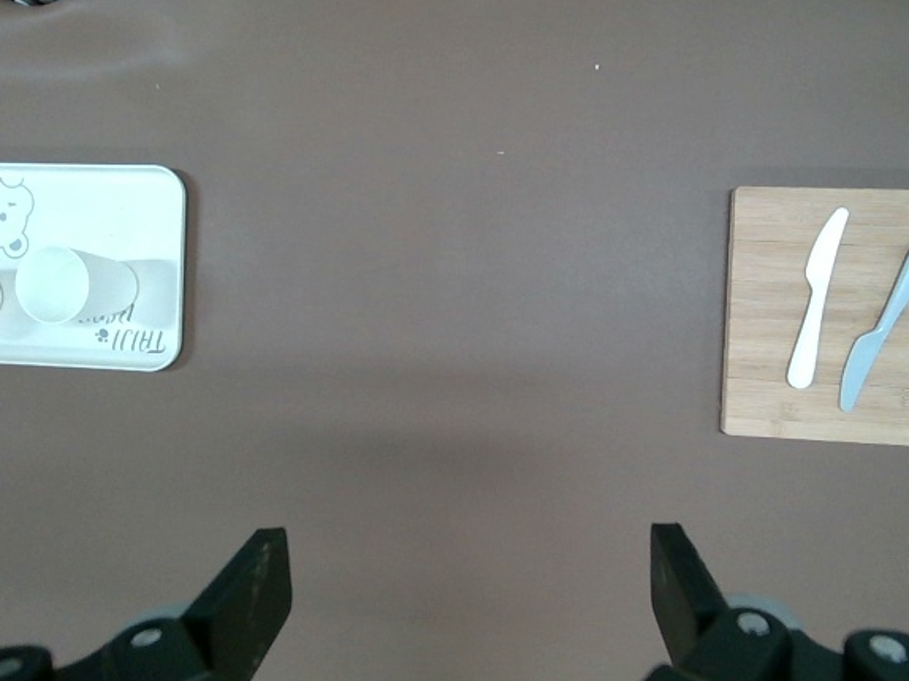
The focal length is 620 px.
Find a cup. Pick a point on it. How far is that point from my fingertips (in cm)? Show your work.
Where the fingertips would meet: pixel (469, 536), depth: about 16.4 cm
Cup: pixel (51, 284), depth: about 58.9 cm
Forward = object depth - fingertip depth = 58.9 - 16.4 = 42.5 cm
Right of the fingertips: about -43.4 cm
Down from the fingertips: about -8.8 cm
Total distance = sqrt(forward^2 + right^2 + down^2) = sqrt(42.5^2 + (-43.4)^2 + (-8.8)^2) = 61.4 cm
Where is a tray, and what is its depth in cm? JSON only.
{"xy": [111, 192], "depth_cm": 66.2}
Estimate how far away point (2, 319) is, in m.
0.680
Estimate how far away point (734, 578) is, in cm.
59.9
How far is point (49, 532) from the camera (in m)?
0.679
